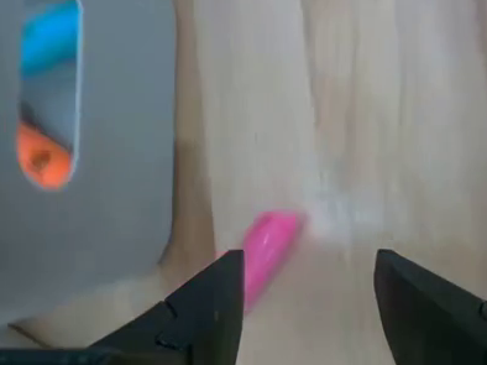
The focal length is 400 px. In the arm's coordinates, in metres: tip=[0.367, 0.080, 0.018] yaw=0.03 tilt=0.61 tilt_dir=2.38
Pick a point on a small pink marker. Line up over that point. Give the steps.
Small pink marker: at (272, 253)
Spot straight below the gripper: (343, 263)
Gap right in the picture ≈ -0.024 m
Gap up in the picture ≈ 0.004 m
Picture right, in the arm's axes = (cos(yaw), sin(yaw)) = (cos(0.03), sin(0.03)) = (1.000, 0.030)
Picture up, in the arm's axes = (-sin(yaw), cos(yaw)) = (-0.030, 1.000)
Move = gap right × picture right + gap up × picture up = -0.024 × (1.000, 0.030) + 0.004 × (-0.030, 1.000) = (-0.024, 0.003) m
Target = tip + move = (0.367, 0.080) + (-0.024, 0.003) = (0.343, 0.083) m
Distance to move = √((-0.024)² + 0.003²) = 0.024 m
Lined up before moving (within 0.02 m)? 0.024 ≥ 0.02, so no
